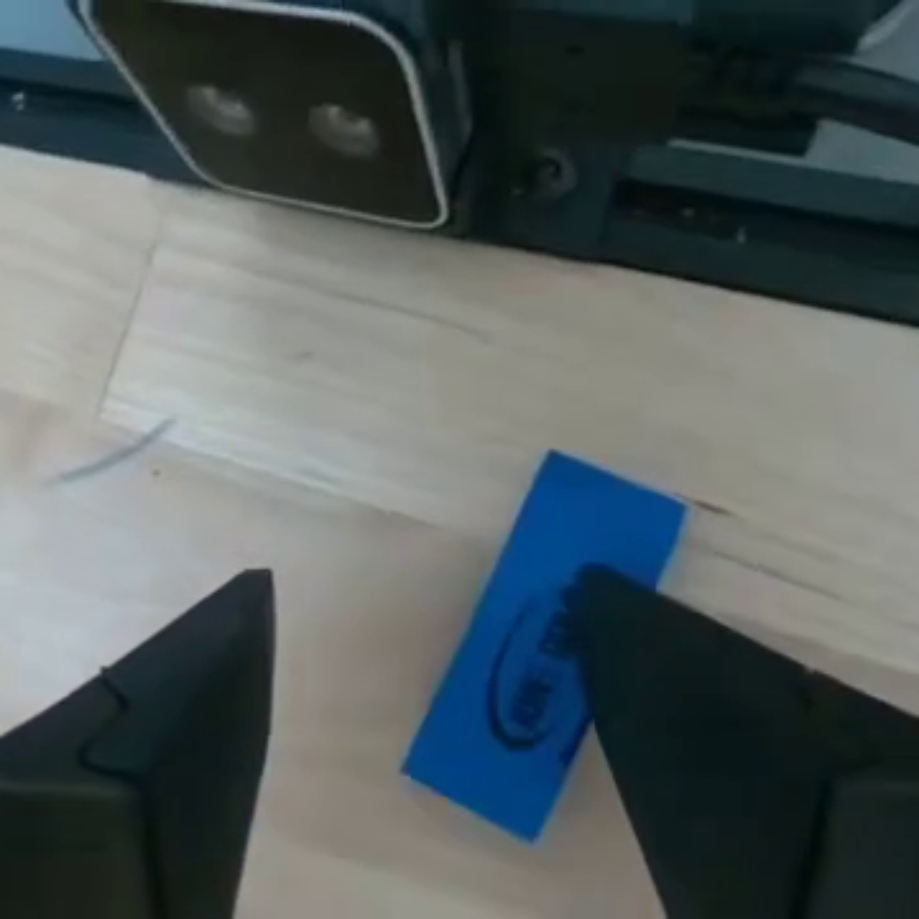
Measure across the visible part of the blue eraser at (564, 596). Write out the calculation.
Real size ~ 5.0 cm
Edge pixels: (467, 804), (621, 478)
Apparent size = sqrt((621 - 467)**2 + (804 - 478)**2) = 361 px
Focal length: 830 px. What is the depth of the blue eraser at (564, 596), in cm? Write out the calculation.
Distance = focal length * real size / apparent size = 830 * 5.0 / 361 = 11.5 cm
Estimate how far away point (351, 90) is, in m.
0.094
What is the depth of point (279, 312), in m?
0.133
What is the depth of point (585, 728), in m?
0.113
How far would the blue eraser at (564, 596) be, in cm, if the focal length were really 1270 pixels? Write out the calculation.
Distance = focal length * real size / apparent size = 1270 * 5.0 / 361 = 17.6 cm
